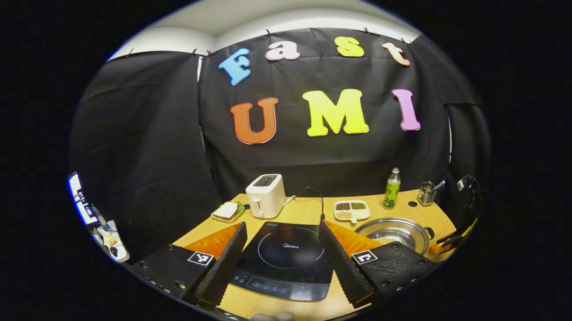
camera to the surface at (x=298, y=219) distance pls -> Approx. 55.9 centimetres.
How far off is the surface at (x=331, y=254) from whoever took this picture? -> Approx. 9.4 centimetres.
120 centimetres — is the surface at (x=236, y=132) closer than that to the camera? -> Yes.
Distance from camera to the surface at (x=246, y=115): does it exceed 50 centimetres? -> Yes.
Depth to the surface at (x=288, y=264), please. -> Approx. 28.2 centimetres.
